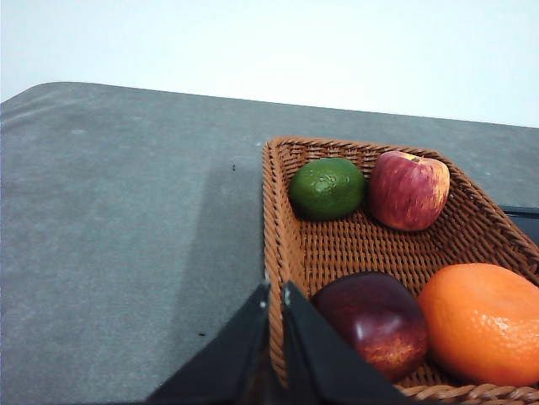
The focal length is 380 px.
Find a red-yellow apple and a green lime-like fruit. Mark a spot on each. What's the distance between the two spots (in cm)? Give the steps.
Red-yellow apple: pixel (408, 190), depth ≈ 33.0 cm
Green lime-like fruit: pixel (328, 188), depth ≈ 33.6 cm
Difference across the image ≈ 6.9 cm
Depth difference = 33.6 - 33.0 = 0.6 cm
Total distance = sqrt(difference across the image^2 + depth difference^2) = sqrt(6.9^2 + 0.6^2) = 6.9 cm
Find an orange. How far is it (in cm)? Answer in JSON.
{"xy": [484, 321], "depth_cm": 20.3}
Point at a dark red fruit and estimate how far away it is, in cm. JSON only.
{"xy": [375, 321], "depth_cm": 19.4}
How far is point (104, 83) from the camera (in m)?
0.695
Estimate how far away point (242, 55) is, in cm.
67.5
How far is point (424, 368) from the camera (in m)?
0.236
